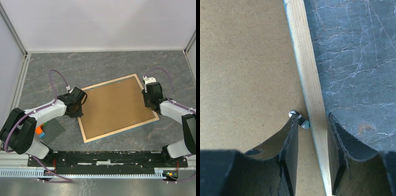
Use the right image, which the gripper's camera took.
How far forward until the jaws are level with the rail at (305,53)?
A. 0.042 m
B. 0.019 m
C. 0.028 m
A.
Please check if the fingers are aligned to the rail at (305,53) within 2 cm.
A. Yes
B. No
B.
